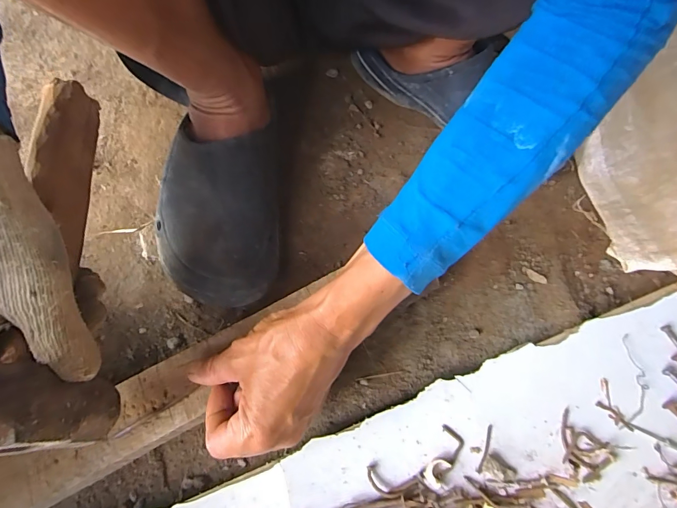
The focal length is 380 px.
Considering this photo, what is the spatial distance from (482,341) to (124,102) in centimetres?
47.5

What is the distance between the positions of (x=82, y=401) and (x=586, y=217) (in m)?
0.476

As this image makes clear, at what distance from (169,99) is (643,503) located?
23.47 inches

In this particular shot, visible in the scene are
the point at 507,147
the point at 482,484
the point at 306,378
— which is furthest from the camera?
the point at 482,484

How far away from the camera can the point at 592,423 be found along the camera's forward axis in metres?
0.315

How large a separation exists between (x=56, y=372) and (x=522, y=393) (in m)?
0.338

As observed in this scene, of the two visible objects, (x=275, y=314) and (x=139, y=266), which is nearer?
(x=275, y=314)

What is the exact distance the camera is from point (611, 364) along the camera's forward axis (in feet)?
1.068

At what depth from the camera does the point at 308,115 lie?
1.530 feet

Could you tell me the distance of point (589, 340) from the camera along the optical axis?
0.334 m

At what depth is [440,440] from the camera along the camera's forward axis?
1.033 feet

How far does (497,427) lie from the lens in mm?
317

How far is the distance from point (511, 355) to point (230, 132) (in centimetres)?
31.7

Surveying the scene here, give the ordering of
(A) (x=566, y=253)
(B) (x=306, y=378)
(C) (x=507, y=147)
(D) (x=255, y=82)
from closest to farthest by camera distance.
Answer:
(C) (x=507, y=147)
(B) (x=306, y=378)
(D) (x=255, y=82)
(A) (x=566, y=253)

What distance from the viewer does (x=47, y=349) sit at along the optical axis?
0.222 metres

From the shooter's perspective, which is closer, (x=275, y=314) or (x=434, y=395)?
(x=275, y=314)

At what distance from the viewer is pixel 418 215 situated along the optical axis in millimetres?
233

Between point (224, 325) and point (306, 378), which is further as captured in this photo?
point (224, 325)

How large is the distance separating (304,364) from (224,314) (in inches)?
5.94

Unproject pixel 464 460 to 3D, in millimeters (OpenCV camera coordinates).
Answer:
(102, 167, 310)

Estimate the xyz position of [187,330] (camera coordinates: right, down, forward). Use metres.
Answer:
(-0.142, 0.072, 0.363)

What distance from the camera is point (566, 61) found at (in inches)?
7.88

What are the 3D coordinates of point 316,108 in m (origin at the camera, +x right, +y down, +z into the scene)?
(-0.027, -0.178, 0.470)
